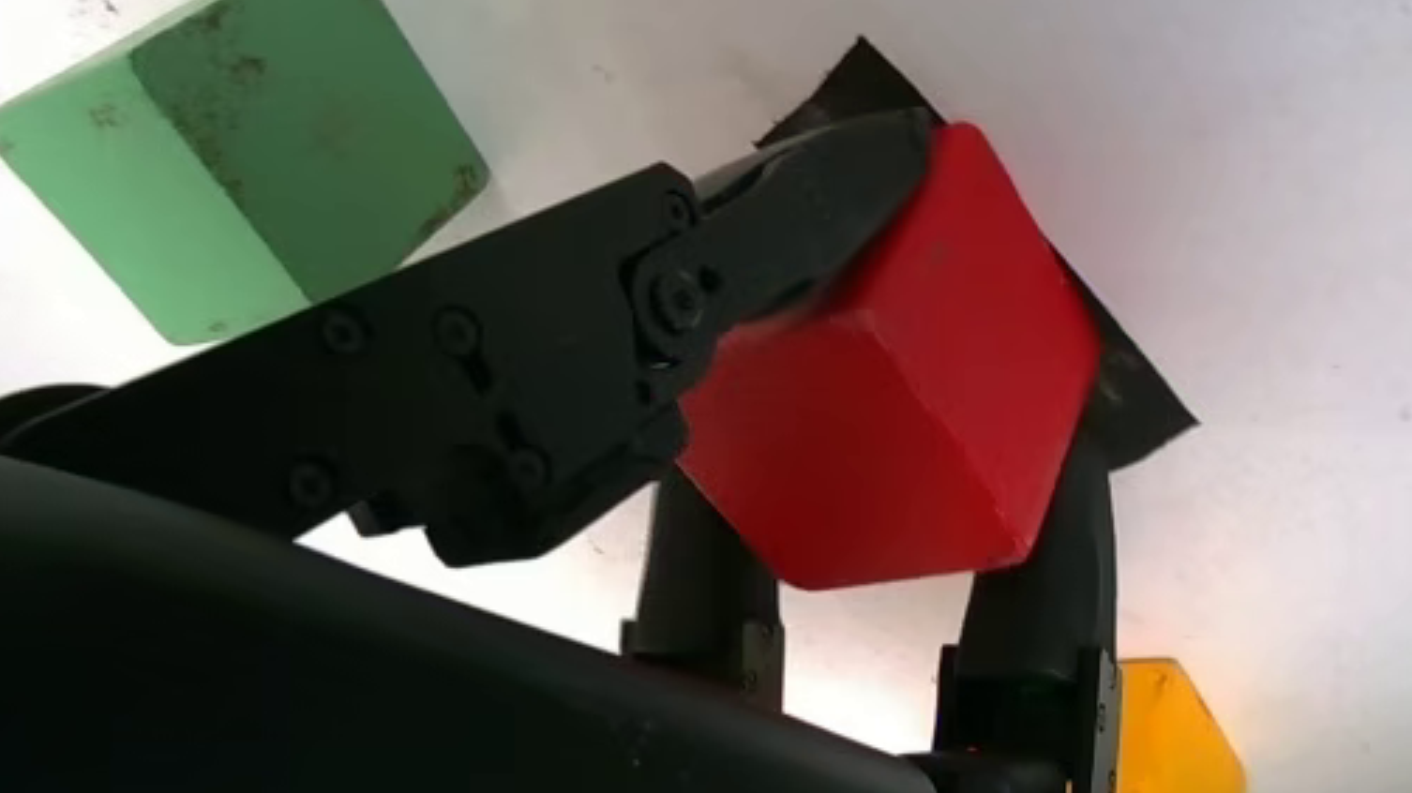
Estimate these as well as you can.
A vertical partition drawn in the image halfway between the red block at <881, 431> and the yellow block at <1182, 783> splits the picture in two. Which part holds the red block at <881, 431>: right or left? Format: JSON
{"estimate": "left"}

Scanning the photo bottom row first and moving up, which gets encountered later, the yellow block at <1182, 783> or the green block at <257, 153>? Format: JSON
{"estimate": "the green block"}

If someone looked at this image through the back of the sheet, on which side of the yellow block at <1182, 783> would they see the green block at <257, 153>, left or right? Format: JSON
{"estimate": "right"}

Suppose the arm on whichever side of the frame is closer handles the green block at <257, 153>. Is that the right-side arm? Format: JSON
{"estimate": "no"}

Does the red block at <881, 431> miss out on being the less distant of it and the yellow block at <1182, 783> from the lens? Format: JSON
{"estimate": "no"}

